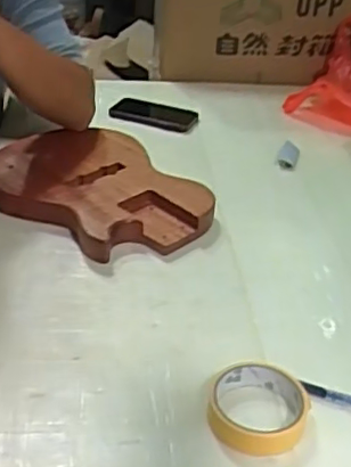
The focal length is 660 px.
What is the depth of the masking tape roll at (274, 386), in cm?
57.5
